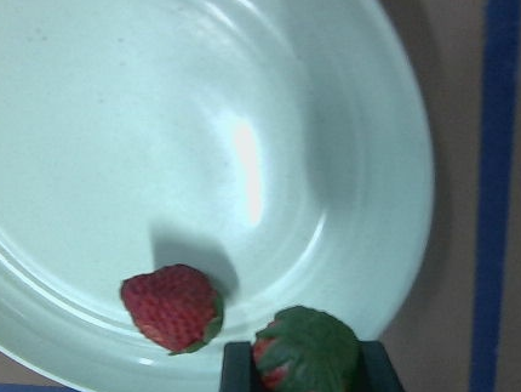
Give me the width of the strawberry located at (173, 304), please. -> Maybe 32mm.
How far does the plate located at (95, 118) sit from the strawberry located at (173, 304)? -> Straight line: 70mm.
